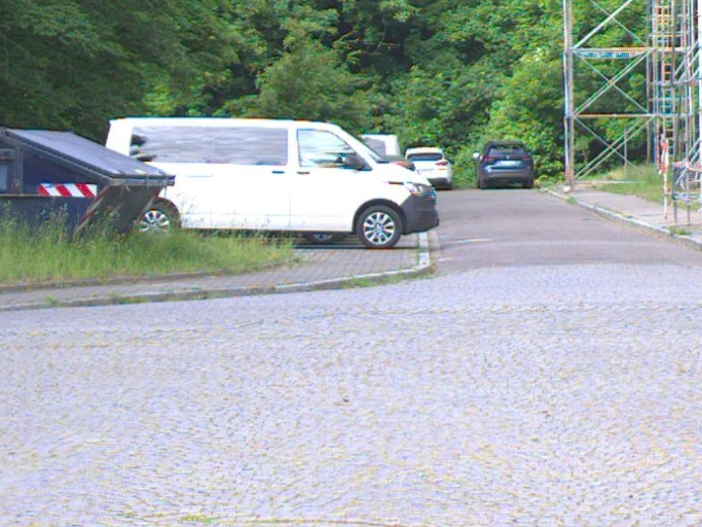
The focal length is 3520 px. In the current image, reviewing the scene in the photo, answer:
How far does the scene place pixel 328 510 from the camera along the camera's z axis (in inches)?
559

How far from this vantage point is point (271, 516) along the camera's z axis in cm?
1410

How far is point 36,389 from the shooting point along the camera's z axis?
2132 cm

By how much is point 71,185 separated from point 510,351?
653 inches

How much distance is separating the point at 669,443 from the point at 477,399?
9.86 feet

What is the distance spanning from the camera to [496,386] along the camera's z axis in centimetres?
2084

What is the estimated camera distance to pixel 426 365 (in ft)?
74.6

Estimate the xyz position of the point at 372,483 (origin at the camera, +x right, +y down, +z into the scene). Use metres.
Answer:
(0.10, 0.95, 15.38)

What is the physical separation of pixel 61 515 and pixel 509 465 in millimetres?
2589

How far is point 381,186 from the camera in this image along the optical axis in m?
53.4

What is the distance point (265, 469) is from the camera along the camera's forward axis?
15.9m

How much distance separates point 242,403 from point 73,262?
18.5m

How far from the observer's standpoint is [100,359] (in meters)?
24.0

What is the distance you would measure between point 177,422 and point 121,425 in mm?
298

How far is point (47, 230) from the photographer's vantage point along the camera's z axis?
39621mm

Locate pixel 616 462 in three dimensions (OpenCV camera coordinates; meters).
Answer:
(1.22, 0.91, 16.24)

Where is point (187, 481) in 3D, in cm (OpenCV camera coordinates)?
(-72, 95, 1559)

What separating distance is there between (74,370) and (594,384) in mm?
3844
